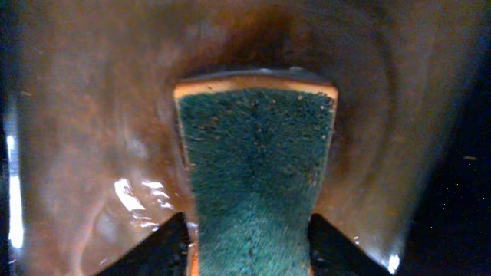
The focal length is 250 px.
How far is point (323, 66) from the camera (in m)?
0.098
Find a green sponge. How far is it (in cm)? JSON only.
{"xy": [256, 125], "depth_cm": 7.5}
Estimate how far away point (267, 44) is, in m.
0.095
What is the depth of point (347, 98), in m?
0.101
